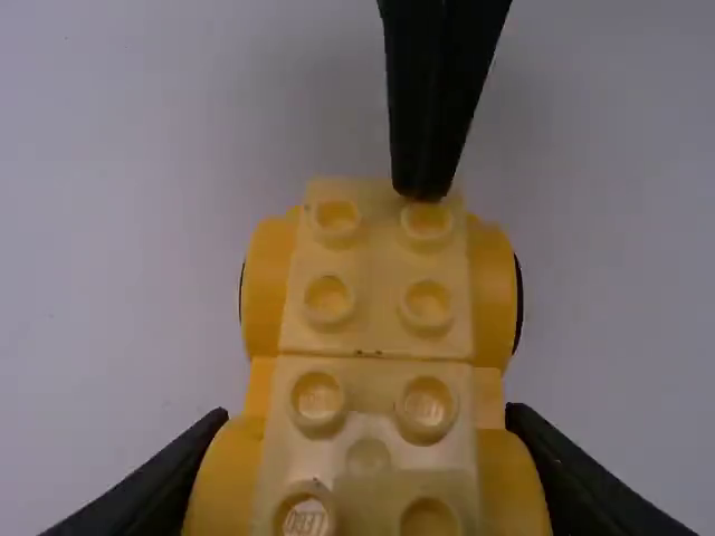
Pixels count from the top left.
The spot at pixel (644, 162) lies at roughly 15 cm from the camera.
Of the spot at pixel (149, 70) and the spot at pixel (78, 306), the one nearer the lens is the spot at pixel (78, 306).
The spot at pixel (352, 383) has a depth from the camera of 7 cm.
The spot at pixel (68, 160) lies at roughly 15 cm from the camera.
